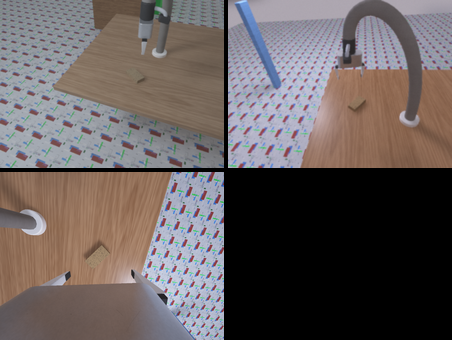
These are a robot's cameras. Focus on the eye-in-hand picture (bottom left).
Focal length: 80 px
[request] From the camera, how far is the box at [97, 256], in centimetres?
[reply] 32.6 centimetres
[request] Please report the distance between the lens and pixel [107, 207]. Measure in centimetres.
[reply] 30.6 centimetres
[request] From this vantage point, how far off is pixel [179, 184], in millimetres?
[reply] 839 millimetres
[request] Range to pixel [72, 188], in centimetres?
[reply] 28.8 centimetres
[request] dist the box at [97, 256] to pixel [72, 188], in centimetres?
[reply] 26.6 centimetres
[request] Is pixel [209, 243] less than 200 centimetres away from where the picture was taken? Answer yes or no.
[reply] yes
